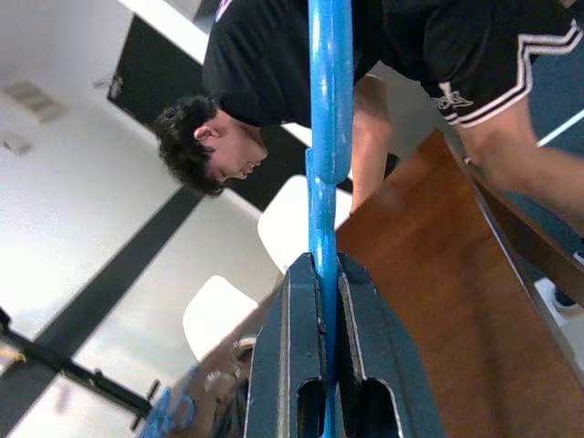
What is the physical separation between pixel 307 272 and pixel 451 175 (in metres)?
0.344

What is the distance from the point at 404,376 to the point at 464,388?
18.8 cm

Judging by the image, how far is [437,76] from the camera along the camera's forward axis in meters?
0.579

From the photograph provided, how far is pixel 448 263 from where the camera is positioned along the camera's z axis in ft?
0.991

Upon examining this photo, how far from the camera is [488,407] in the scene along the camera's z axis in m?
0.196

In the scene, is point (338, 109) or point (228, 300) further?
point (228, 300)

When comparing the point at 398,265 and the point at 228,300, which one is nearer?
the point at 398,265

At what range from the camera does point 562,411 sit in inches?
6.48

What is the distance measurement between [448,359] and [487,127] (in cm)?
47.4

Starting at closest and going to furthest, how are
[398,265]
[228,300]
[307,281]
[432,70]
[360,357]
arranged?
1. [360,357]
2. [307,281]
3. [398,265]
4. [432,70]
5. [228,300]

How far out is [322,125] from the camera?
86mm

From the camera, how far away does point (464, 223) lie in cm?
31.8

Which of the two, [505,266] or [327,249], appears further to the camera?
[505,266]

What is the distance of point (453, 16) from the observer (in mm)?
521

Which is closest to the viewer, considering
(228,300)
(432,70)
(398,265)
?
(398,265)

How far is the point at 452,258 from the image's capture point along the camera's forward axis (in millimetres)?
301

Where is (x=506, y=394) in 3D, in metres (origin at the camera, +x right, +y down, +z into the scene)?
(0.114, 0.097, 0.192)

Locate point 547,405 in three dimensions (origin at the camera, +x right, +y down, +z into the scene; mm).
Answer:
(121, 92, 172)

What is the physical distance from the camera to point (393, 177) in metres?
0.544

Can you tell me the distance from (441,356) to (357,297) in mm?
202

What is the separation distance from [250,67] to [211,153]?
22.7 cm

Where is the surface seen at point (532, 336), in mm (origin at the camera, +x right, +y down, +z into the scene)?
(132, 69, 200)

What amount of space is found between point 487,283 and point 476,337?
0.040 meters
